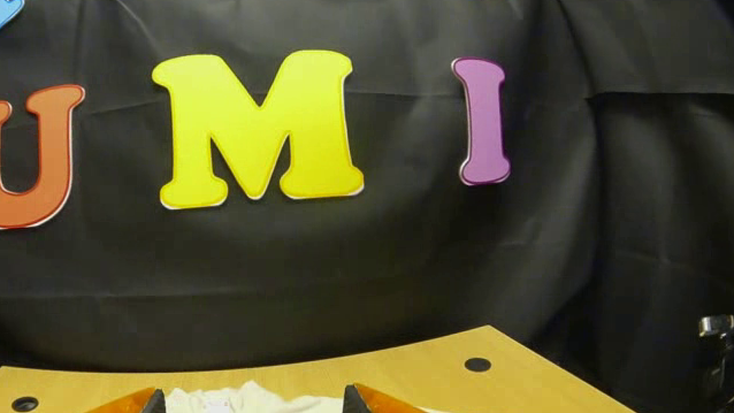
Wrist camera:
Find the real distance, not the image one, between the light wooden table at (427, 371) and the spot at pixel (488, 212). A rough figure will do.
roughly 38 cm

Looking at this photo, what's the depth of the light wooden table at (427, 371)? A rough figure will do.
roughly 59 cm

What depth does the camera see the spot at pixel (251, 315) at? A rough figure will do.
roughly 59 cm

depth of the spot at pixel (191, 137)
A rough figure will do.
roughly 53 cm

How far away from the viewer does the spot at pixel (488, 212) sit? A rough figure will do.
roughly 76 cm

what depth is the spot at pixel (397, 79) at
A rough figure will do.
roughly 66 cm

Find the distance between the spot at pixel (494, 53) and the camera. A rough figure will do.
roughly 75 cm

